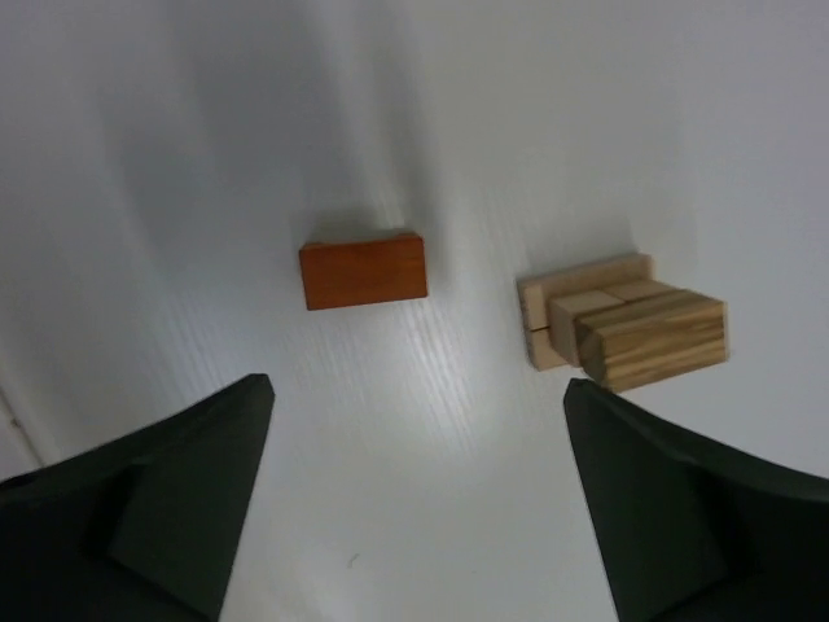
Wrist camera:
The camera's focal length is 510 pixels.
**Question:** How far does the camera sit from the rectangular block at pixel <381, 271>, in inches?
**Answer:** 9.7 in.

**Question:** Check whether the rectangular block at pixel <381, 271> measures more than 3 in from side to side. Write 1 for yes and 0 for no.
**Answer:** 0

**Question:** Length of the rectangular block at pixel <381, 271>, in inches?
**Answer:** 2.3 in.

